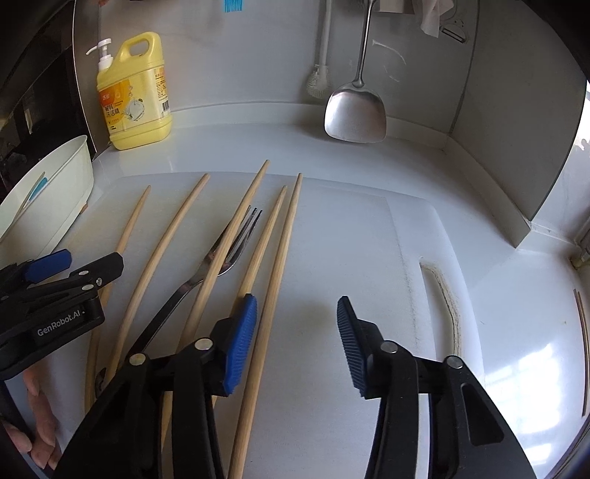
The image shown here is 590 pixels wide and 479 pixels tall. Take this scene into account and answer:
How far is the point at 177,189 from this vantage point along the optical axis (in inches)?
7.95

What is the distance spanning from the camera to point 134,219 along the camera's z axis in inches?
6.82

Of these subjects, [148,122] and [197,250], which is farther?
[148,122]

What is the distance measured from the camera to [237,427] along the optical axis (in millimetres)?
84

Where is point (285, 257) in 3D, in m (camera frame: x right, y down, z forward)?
(-0.007, 0.004, 0.153)

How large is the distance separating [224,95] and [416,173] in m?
0.352

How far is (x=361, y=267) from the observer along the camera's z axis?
6.02 inches

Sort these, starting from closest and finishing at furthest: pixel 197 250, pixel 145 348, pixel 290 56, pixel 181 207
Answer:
pixel 145 348 → pixel 197 250 → pixel 181 207 → pixel 290 56

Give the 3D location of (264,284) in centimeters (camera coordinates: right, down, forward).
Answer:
(-1.9, 2.0, 13.7)

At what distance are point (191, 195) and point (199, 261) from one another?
0.078m

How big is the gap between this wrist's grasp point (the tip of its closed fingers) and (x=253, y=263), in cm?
4.3

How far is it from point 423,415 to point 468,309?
0.090 metres

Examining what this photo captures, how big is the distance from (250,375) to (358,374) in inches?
2.24

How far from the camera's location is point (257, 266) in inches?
5.63

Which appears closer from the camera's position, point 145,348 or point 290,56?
point 145,348

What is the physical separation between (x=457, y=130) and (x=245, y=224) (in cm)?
44.5

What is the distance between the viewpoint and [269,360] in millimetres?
110

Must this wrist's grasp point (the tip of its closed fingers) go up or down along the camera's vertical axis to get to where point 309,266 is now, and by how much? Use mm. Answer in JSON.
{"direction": "up", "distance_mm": 27}

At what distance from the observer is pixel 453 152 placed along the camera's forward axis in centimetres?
33.2

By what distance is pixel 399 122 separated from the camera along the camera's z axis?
0.339 m

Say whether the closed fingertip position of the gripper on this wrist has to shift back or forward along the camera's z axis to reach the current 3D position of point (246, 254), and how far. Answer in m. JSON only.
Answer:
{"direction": "forward", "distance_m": 0.023}

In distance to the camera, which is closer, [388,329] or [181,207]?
[388,329]

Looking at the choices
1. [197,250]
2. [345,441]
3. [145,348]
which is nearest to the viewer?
[345,441]

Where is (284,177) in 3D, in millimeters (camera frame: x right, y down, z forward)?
(-12, -73, 218)

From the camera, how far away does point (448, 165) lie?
317mm

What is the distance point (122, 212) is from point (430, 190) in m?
0.357

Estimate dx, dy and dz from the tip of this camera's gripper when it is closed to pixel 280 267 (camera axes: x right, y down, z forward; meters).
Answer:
(-0.011, -0.027, 0.015)
